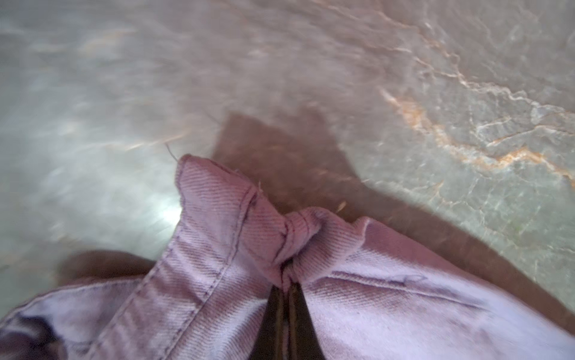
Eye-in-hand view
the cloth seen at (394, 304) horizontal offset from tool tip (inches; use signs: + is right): 2.4
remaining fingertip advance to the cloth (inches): 0.4
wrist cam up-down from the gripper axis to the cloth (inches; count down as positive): 0.9
